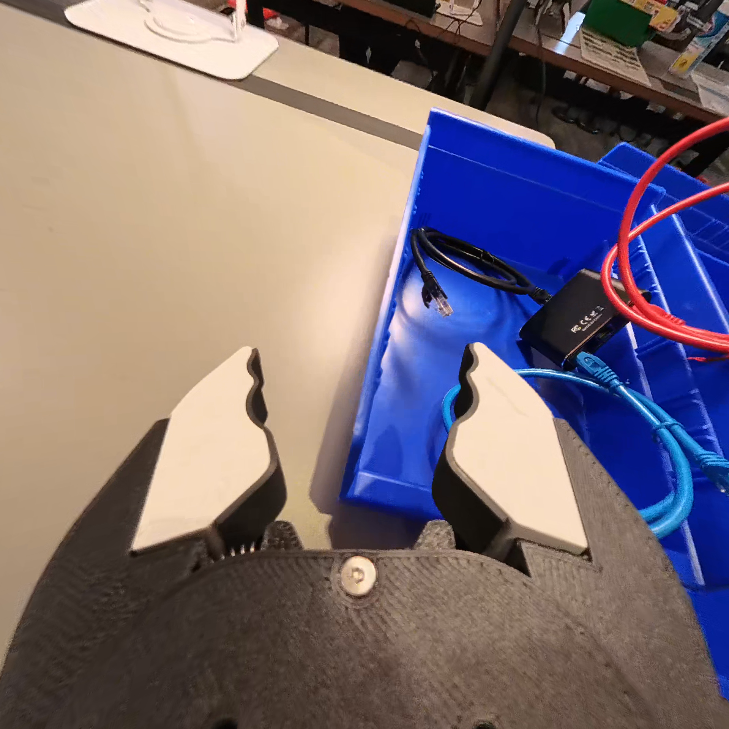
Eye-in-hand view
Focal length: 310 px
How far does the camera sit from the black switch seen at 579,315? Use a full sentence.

The black switch seen at 579,315 lies at roughly 24.0 cm from the camera.

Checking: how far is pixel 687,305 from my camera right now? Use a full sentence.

The camera is separated from pixel 687,305 by 21.1 cm.

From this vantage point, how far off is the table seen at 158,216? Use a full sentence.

The table seen at 158,216 has a depth from the camera of 27.0 cm.

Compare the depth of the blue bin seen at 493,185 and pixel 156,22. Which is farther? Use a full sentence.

Of the blue bin seen at 493,185 and pixel 156,22, the one farther from the camera is pixel 156,22.

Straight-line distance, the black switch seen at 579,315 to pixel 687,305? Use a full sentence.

From the black switch seen at 579,315 to pixel 687,305 it is 6.2 cm.

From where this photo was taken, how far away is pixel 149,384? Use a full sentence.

The distance from the camera to pixel 149,384 is 20.4 cm.

